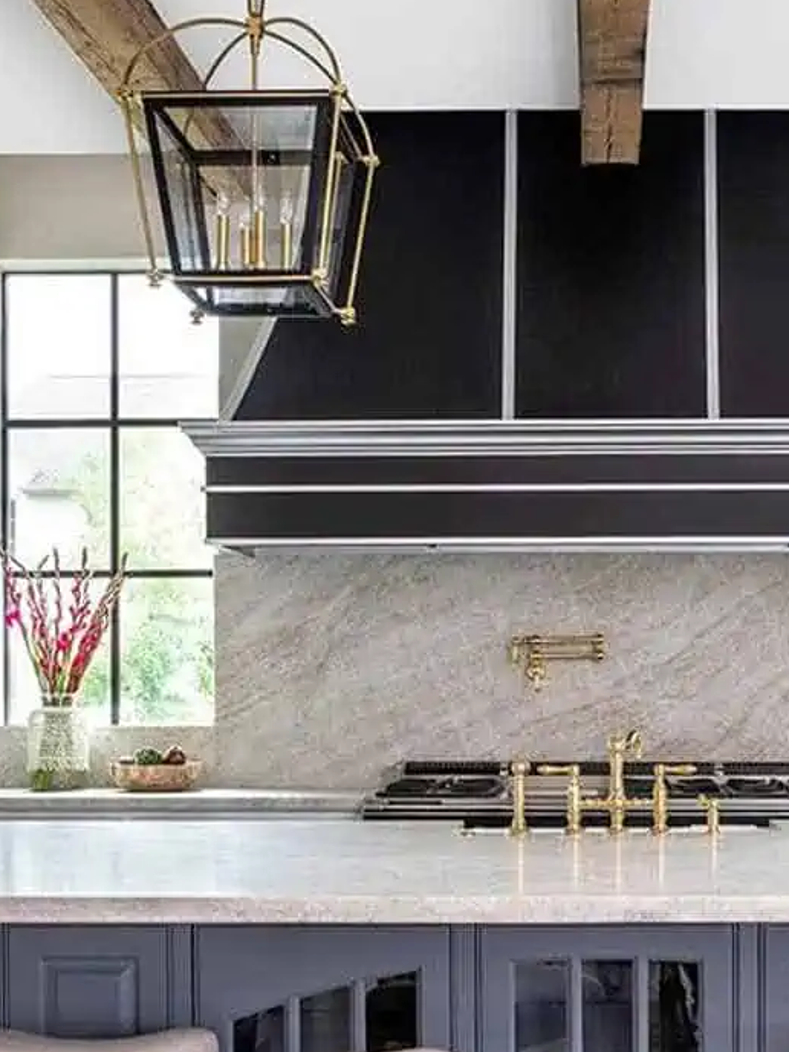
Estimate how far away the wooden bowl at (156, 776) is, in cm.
507.4
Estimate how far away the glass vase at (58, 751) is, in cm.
514.1
